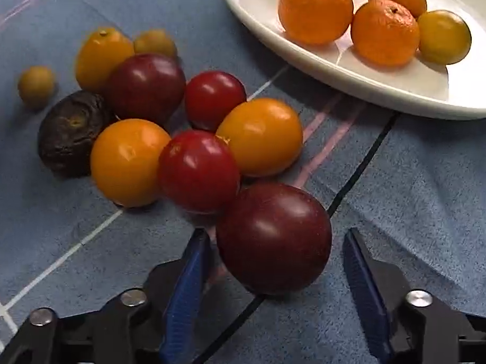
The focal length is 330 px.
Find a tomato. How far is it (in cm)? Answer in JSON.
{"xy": [197, 169], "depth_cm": 10.7}
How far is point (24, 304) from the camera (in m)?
0.101
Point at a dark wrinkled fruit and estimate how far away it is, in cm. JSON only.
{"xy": [68, 131], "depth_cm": 13.1}
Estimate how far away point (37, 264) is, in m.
0.113
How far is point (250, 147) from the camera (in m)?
0.130
